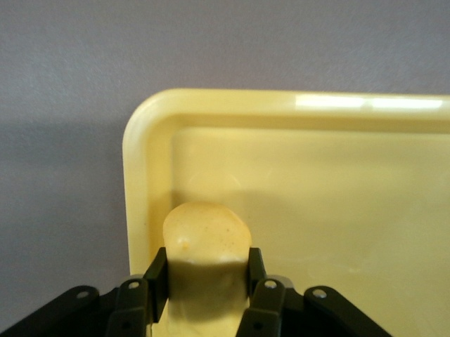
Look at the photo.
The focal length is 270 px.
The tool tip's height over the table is 3.9 centimeters.
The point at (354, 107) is 1.7 centimeters above the table.
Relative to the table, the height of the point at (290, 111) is 1.7 centimeters.
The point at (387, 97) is 1.6 centimeters above the table.
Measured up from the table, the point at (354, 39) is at 0.0 centimeters.
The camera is 19.0 centimeters above the table.
